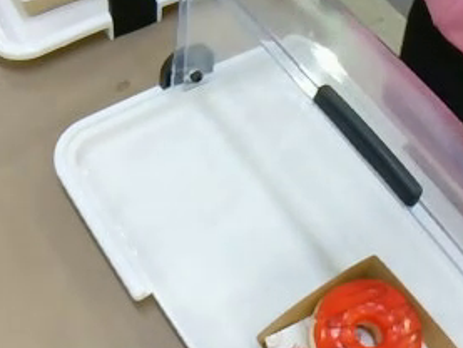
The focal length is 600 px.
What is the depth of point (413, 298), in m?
0.496
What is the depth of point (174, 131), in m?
0.565
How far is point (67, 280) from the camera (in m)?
0.484
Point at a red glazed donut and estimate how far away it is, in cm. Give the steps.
Pixel: (373, 307)
Opposite edges: (313, 336), (420, 336)
Apparent span = 420 - 313 = 107 px
Actual span ≈ 8.7 cm
Distance from the camera = focal length · actual span / apparent span = 600 · 8.7 / 107 = 48.8 cm
